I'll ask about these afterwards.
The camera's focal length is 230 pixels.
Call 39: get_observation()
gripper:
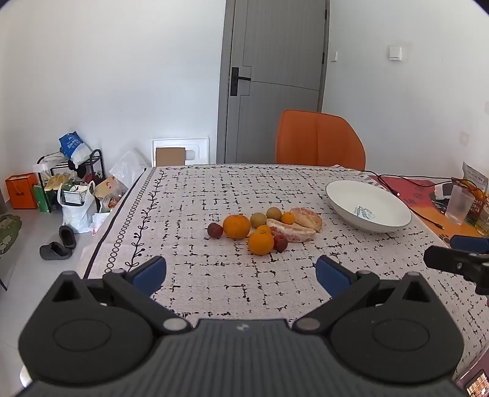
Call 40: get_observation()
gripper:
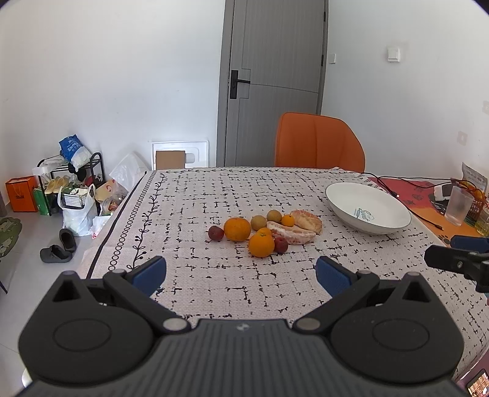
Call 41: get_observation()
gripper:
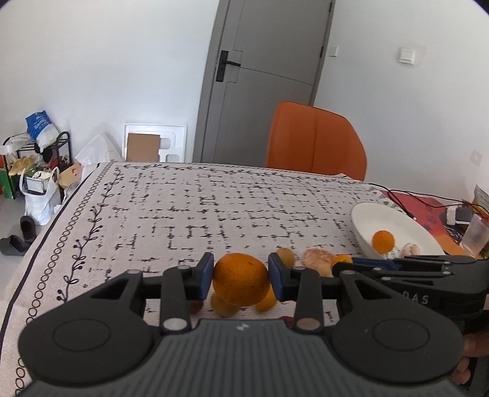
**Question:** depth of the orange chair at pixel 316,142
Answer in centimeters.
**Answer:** approx. 83.1 cm

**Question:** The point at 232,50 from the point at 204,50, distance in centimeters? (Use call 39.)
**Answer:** approx. 21.6 cm

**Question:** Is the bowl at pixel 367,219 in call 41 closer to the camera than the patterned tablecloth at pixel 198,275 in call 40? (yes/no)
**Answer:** no

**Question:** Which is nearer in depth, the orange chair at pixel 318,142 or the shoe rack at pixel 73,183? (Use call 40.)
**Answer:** the orange chair

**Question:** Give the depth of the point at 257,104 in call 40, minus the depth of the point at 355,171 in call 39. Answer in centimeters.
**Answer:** 100.3 cm

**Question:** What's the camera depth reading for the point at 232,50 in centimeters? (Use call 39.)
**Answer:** approx. 145.6 cm

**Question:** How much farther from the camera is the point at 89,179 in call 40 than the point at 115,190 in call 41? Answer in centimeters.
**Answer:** 122.8 cm

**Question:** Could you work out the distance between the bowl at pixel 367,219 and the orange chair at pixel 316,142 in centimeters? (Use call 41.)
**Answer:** approx. 55.0 cm

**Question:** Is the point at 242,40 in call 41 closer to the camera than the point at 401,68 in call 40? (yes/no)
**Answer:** no

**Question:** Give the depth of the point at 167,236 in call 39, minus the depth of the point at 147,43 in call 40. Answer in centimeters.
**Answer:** -96.8 cm

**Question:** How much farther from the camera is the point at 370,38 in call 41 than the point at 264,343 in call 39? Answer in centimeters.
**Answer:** 92.1 cm

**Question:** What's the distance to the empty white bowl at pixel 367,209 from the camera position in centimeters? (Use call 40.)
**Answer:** approx. 47.6 cm

